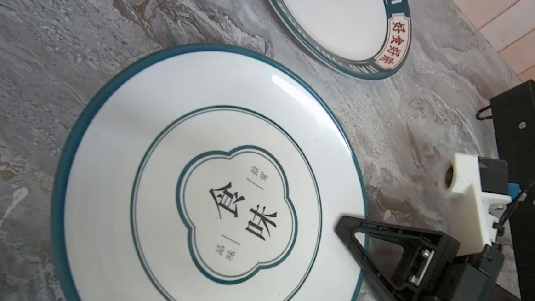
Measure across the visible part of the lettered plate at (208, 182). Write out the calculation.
Actual size ≈ 17.1 cm
Edge pixels: (52, 212), (334, 233)
Size in the image = sqrt((334 - 52)^2 + (233 - 212)^2) = 283 px
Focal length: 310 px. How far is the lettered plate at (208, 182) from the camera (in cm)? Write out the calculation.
Depth = focal length * actual size / size in the image = 310 * 17.1 / 283 = 18.7 cm
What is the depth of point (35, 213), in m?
0.158
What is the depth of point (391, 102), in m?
0.344
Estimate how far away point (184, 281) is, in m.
0.181
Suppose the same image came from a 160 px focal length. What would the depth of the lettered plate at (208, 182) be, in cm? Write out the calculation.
Depth = focal length * actual size / size in the image = 160 * 17.1 / 283 = 9.7 cm
